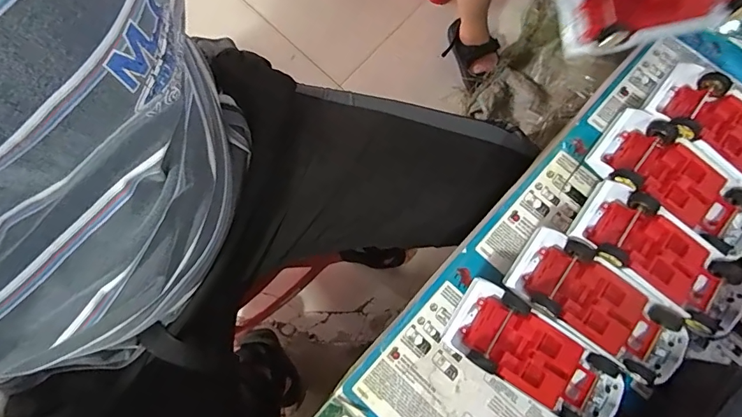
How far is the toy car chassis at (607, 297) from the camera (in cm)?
31.0
